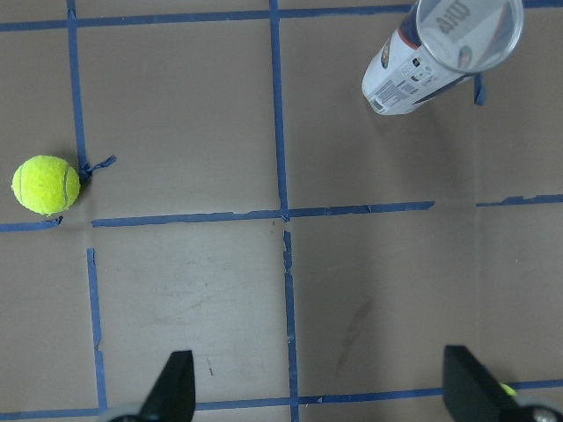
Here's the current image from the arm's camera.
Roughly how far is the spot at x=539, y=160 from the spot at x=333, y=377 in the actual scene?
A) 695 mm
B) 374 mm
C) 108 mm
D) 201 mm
B
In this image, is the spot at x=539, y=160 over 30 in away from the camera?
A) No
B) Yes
A
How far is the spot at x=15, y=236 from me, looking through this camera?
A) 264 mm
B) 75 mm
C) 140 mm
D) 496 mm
D
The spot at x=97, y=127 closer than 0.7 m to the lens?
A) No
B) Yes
B
